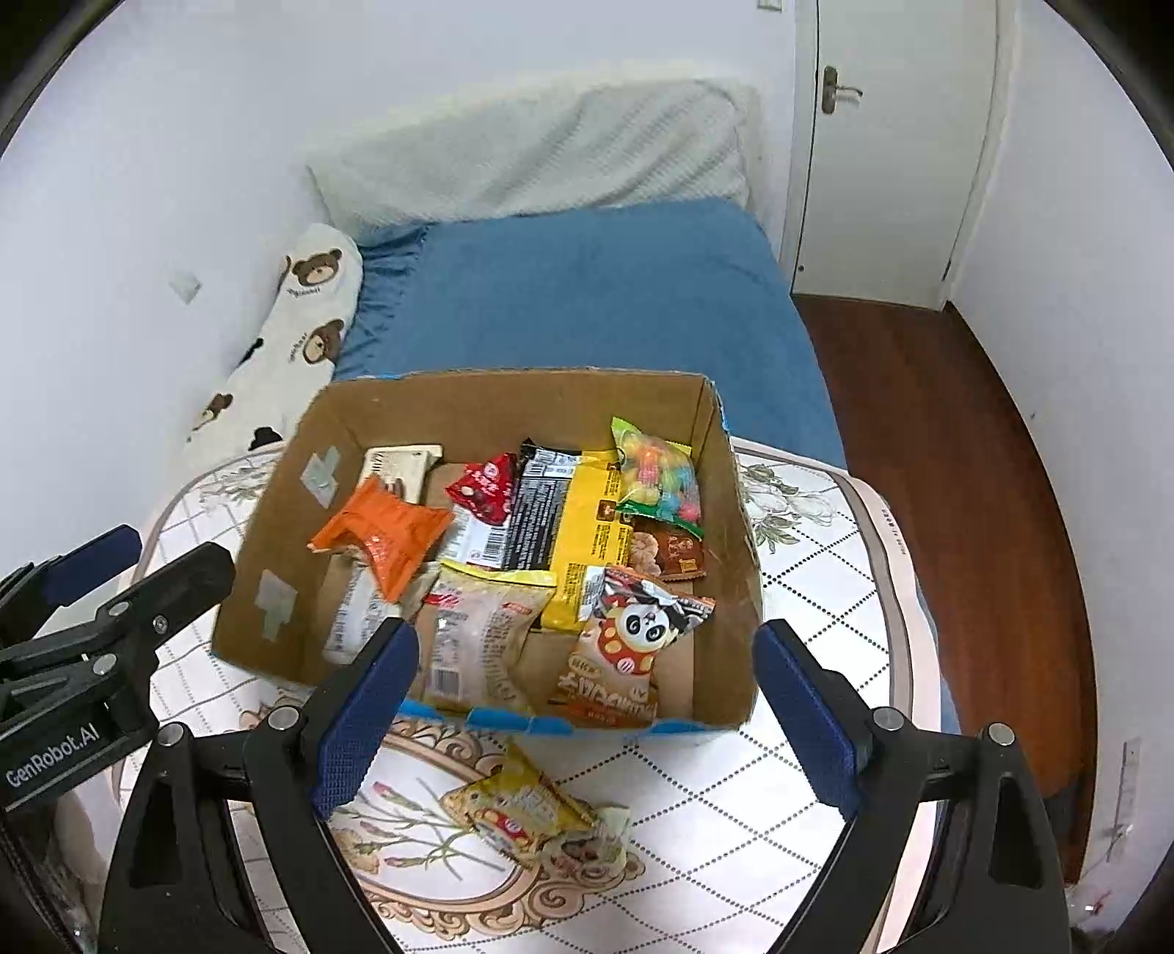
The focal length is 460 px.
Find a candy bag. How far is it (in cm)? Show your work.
Location: (658, 475)
Opposite edges: (622, 480), (695, 474)
Span in pixels = sqrt((695 - 622)^2 + (480 - 474)^2) = 73 px
Real span: about 5.4 cm
Distance from the camera = focal length * real span / span in pixels = 460 * 5.4 / 73 = 34.0 cm
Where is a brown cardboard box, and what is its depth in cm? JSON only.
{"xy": [275, 621], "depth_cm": 27.6}
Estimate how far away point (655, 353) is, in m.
0.858
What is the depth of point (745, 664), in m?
0.216
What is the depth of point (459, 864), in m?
0.240
